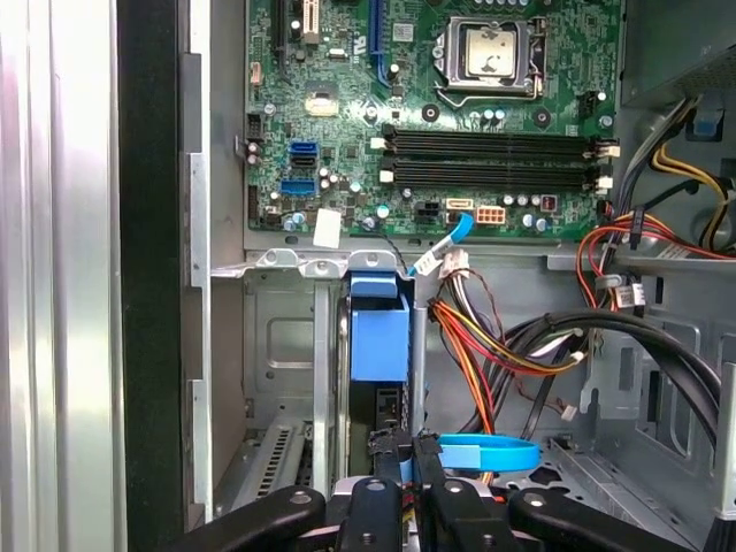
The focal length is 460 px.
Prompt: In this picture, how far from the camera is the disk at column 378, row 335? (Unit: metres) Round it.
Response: 0.17m

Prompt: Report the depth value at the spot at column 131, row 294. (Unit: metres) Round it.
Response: 0.15m

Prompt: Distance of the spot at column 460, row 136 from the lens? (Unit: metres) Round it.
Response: 0.30m

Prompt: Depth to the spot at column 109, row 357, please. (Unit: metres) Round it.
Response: 0.32m

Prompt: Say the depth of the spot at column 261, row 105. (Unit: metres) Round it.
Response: 0.30m

